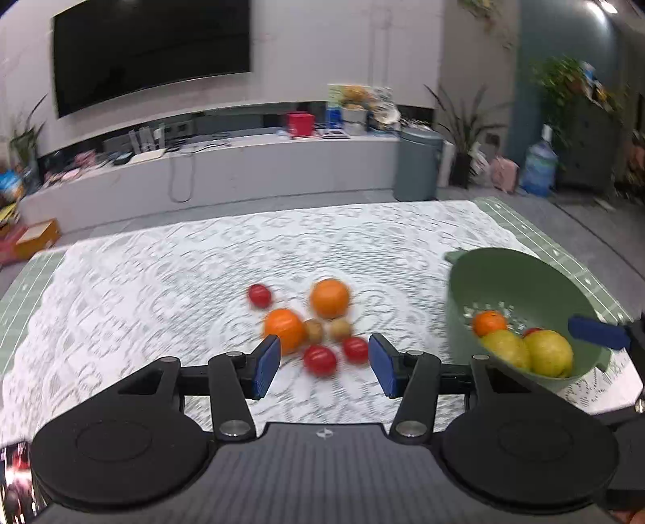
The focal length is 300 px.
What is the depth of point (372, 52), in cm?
144.5
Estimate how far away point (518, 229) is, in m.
0.550
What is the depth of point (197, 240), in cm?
48.0
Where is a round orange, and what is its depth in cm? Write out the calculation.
Location: (330, 295)
Edges: (325, 319), (333, 279)
Size in pixels = √((333 − 325)² + (319 − 279)²) = 41 px
True size ≈ 4.6 cm
Depth = focal length × true size / size in pixels = 300 × 4.6 / 41 = 33.7 cm
